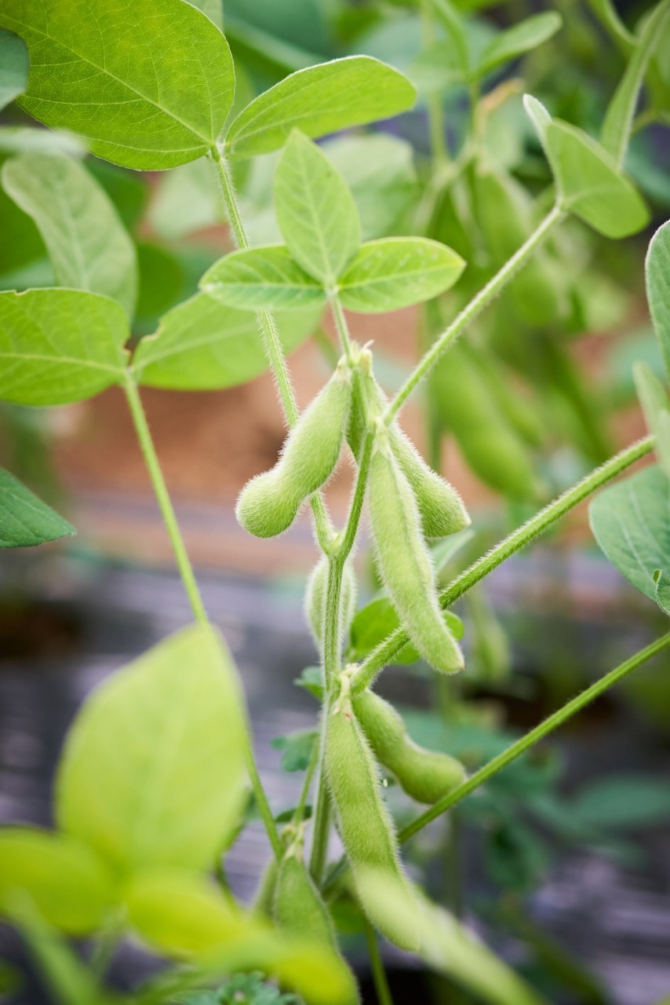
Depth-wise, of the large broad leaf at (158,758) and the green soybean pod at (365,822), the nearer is the large broad leaf.
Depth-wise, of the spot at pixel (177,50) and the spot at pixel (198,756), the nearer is the spot at pixel (198,756).
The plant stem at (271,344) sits 28.6 centimetres from the camera.
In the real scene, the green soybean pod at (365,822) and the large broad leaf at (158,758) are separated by 7.0 centimetres, point to point.
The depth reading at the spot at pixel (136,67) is 28.0 centimetres.
